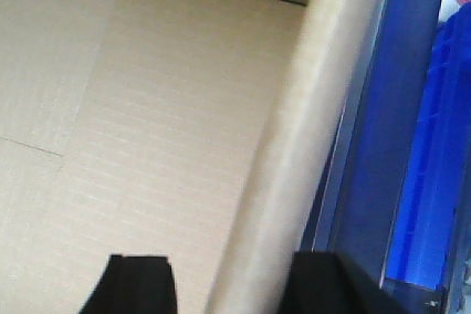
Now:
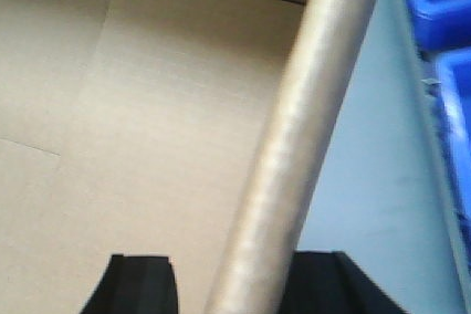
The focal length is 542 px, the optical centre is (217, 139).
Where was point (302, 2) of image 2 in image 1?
[303, 3]
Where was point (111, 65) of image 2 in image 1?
[113, 66]
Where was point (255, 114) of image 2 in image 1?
[256, 115]
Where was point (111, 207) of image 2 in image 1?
[112, 207]
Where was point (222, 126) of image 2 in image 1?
[223, 127]
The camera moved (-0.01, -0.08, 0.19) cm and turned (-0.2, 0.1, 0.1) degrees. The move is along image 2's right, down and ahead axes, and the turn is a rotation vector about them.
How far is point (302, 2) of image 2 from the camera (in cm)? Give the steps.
In image 1: (303, 3)
Lens distortion: small
With the camera's turn undone = (303, 3) rotated by (0.2, -0.1, -0.1) degrees = (302, 1)
Parallax in y = 1 − 2 = -1 px, too small to triangulate
Estimated depth ≈ 32.3 cm
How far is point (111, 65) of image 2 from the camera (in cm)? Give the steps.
In image 1: (113, 66)
Lens distortion: small
With the camera's turn undone = (113, 66) rotated by (0.2, -0.1, -0.1) degrees = (112, 64)
Parallax in x = 112 − 111 = 1 px, too small to triangulate
Estimated depth ≈ 34.0 cm
